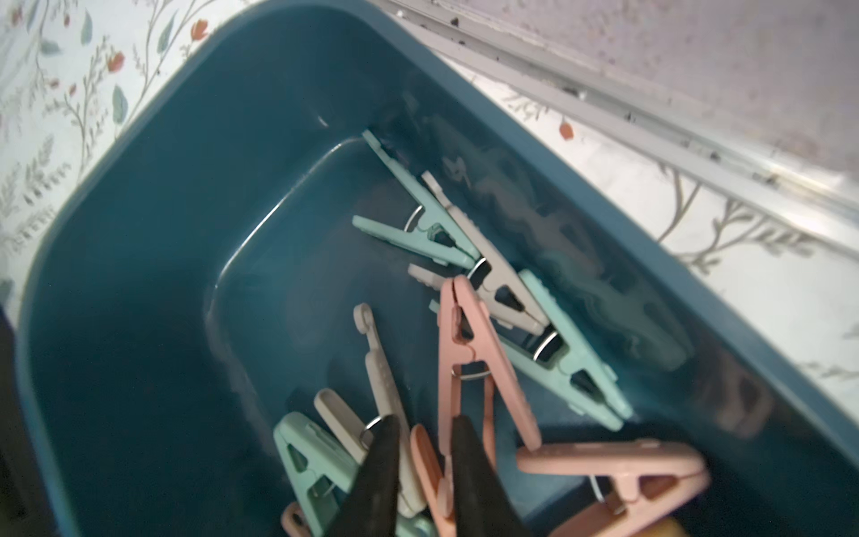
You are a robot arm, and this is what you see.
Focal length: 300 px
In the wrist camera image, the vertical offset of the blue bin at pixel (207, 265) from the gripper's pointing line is 1.8 centimeters up.
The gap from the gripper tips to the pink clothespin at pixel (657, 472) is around 7.7 centimeters.
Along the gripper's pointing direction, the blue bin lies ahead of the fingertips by 7.3 centimeters.
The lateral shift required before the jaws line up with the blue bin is 11.3 centimeters to the left.
